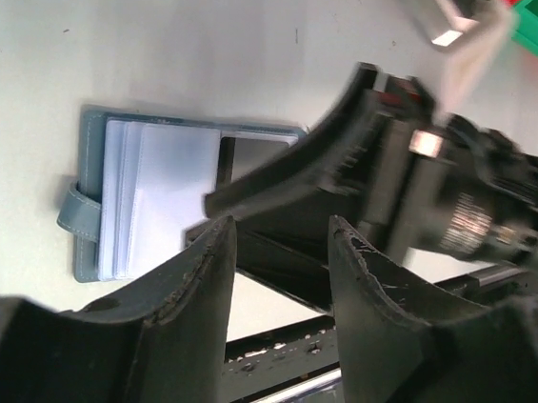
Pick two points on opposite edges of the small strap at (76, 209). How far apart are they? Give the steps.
Actual span ~ 2.1 cm
Opposite edges: (62, 204), (100, 218)
Span in pixels = sqrt((100 - 62)**2 + (218 - 204)**2) = 40 px
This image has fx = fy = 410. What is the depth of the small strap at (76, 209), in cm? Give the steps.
Distance = focal length * actual span / span in pixels = 410 * 2.1 / 40 = 21.5 cm
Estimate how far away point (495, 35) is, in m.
0.153
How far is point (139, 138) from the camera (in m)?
0.240
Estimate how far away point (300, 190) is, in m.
0.175
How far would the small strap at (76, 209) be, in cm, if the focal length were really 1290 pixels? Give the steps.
Distance = focal length * actual span / span in pixels = 1290 * 2.1 / 40 = 67.7 cm
